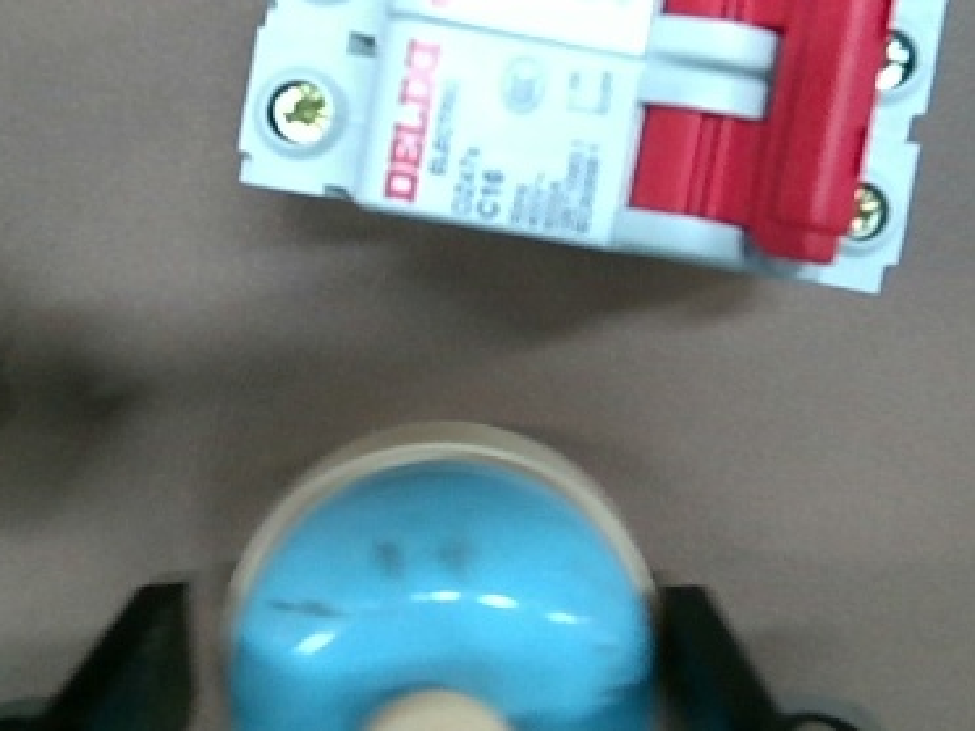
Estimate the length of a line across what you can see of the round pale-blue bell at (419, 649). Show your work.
Physical size ≈ 5.5 cm
Edges: (226, 649), (653, 649)
Apparent size = 653 - 226 = 427 px
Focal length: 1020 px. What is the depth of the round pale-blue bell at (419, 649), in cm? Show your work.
Distance from the camera = focal length × physical size / apparent size = 1020 × 5.5 / 427 = 13.1 cm
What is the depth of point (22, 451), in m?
0.155
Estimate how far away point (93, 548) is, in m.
0.156
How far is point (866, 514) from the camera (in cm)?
15.9
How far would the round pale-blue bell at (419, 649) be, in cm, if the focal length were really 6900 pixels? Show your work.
Distance from the camera = focal length × physical size / apparent size = 6900 × 5.5 / 427 = 88.9 cm
